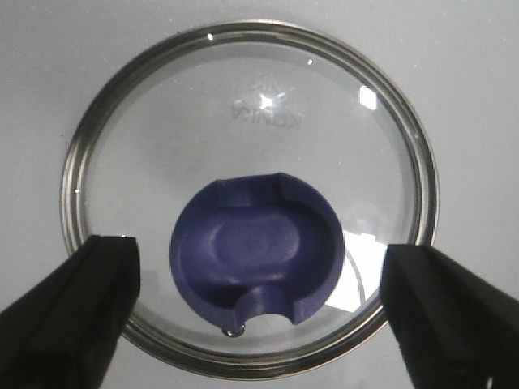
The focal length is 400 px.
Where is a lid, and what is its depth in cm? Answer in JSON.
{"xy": [238, 99], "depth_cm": 18.2}
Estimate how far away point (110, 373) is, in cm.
20.7
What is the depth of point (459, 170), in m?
0.193
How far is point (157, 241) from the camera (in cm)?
19.4
